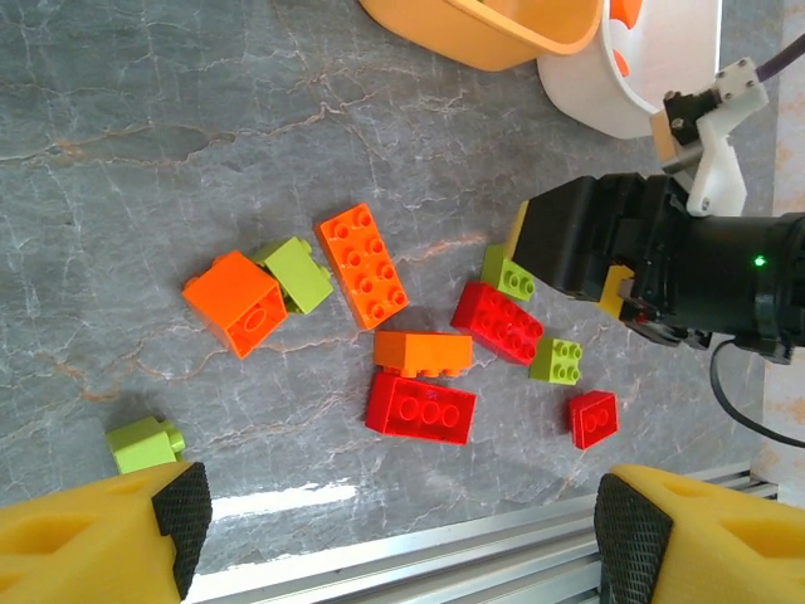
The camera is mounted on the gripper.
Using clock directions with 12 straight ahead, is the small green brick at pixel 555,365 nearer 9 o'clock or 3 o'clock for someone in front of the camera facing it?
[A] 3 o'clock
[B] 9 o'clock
[B] 9 o'clock
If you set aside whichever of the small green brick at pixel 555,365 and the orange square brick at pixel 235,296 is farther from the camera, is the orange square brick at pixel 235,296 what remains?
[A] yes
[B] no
[A] yes
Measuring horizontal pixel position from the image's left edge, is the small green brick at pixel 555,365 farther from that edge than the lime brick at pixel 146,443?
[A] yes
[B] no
[A] yes
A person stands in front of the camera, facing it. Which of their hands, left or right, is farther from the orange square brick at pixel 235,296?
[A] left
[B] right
[A] left
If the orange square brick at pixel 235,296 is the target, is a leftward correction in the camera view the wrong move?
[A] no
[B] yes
[A] no
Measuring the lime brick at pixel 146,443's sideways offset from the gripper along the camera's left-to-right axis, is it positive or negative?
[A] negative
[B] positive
[A] negative
